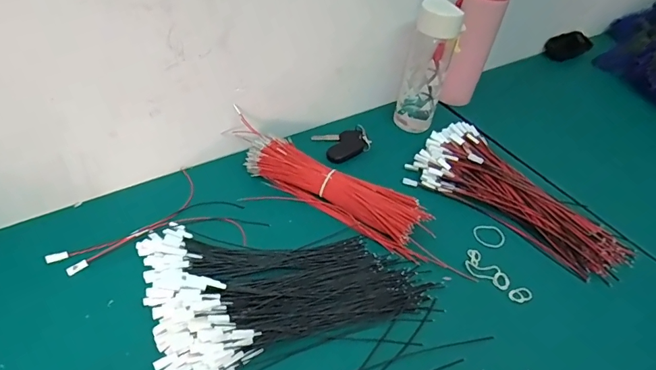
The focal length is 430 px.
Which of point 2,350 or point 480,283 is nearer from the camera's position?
point 2,350

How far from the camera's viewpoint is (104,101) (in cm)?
43.9

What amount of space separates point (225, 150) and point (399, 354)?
0.34m

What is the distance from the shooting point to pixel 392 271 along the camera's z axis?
471mm

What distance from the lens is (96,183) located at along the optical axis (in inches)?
19.58

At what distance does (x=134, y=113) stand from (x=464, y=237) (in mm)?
411

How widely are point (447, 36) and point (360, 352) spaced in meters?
0.42

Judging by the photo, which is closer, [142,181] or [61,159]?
[61,159]

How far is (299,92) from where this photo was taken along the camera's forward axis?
0.62 metres

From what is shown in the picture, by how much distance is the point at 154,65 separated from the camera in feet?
1.46

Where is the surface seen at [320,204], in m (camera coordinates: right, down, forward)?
(-0.010, 0.025, 0.538)

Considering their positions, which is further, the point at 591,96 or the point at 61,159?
the point at 591,96

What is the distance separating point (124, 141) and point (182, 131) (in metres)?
0.07

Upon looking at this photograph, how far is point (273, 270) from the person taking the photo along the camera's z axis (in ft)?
1.49

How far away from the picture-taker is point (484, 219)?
547 mm

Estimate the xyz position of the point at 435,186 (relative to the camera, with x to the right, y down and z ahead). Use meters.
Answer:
(0.144, 0.001, 0.576)

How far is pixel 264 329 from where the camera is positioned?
0.40 metres

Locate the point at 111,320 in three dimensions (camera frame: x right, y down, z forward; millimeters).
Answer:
(-208, 130, 406)

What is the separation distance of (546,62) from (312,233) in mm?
722

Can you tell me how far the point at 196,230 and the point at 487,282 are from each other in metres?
0.34

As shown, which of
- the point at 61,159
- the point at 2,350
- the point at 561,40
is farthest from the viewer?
the point at 561,40

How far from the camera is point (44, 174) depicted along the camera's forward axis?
0.46m

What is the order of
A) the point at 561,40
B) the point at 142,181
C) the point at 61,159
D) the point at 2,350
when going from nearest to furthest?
the point at 2,350
the point at 61,159
the point at 142,181
the point at 561,40
